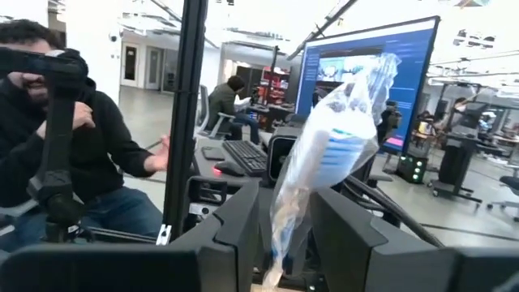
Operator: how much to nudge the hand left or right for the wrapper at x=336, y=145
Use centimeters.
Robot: I need to move sideways to line up with the wrapper at x=336, y=145, and the move is 1.5 centimeters to the right.
